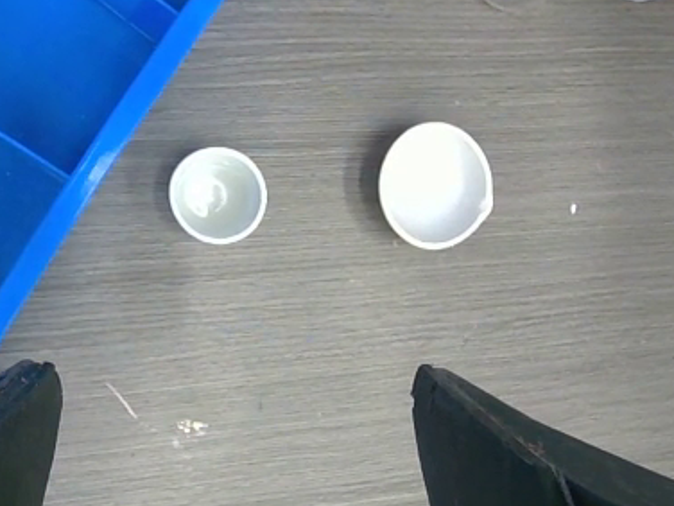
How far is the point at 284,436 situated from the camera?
0.379 metres

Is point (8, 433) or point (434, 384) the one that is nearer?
point (8, 433)

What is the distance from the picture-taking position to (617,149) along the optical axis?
1.450 feet

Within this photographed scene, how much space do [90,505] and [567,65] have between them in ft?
1.182

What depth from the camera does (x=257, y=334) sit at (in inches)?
14.65

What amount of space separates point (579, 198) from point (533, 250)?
1.68 inches

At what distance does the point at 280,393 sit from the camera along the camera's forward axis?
0.378 m

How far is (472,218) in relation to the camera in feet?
1.276

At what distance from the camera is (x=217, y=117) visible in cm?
36.1

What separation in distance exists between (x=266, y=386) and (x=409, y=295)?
9.5 centimetres

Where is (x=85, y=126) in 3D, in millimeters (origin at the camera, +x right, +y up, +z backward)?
(-123, 62, -334)

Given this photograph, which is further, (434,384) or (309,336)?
(309,336)

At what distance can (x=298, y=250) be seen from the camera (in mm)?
378

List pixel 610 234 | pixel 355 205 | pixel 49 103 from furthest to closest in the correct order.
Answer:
pixel 610 234
pixel 355 205
pixel 49 103

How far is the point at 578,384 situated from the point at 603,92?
0.174 metres

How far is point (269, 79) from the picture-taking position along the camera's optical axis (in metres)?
0.369

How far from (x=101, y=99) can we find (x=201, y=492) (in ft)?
0.687

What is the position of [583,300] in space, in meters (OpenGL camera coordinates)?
(0.146, -0.029, -0.439)

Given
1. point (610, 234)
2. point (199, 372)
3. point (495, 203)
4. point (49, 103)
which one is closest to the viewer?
point (49, 103)

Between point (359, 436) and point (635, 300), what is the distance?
0.193 meters

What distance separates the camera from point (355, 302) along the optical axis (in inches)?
15.36

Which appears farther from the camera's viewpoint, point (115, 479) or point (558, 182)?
point (558, 182)

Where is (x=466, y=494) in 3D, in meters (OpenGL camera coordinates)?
(0.021, -0.039, -0.115)
